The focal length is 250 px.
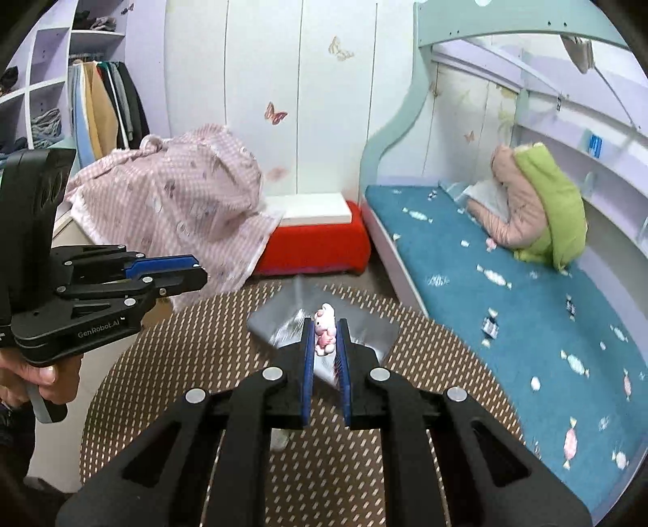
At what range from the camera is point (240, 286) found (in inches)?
41.91

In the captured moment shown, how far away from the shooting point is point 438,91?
43.47 inches

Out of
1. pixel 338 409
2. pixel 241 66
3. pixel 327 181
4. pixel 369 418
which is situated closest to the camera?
pixel 369 418

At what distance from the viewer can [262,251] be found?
1.193 meters

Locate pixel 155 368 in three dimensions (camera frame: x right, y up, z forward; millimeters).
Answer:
(-227, -141, 260)

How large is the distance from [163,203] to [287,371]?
2.499 ft

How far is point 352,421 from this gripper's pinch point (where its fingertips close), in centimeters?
7.0

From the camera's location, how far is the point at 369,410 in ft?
0.202

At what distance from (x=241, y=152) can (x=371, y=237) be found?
2.640 ft

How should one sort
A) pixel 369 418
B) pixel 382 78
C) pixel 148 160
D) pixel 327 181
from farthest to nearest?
pixel 327 181 → pixel 382 78 → pixel 148 160 → pixel 369 418

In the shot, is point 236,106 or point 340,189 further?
point 340,189

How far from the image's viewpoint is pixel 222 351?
297 millimetres

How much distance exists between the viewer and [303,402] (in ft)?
0.214

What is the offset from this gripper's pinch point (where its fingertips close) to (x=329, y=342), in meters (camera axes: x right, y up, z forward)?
(0.002, -0.005, -0.001)

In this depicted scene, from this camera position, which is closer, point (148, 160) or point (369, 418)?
point (369, 418)

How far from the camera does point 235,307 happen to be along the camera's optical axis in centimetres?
35.7

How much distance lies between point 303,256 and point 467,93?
145.1 cm

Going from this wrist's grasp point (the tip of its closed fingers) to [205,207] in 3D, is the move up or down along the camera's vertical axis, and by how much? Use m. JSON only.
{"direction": "up", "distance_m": 0.247}

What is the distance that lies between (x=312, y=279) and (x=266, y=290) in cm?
105.2

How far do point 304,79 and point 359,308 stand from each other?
1.294 meters

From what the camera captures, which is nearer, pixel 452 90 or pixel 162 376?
pixel 162 376

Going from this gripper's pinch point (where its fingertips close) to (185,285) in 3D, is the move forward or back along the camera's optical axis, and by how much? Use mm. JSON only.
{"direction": "forward", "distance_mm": 26}

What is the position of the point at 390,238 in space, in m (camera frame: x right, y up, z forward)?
(0.296, 0.115, 1.078)

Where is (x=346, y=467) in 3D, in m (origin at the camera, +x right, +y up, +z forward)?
(0.022, -0.203, 0.189)

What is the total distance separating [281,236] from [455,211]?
97.0 centimetres

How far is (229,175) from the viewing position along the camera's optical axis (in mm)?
1013

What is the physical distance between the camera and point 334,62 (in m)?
1.005
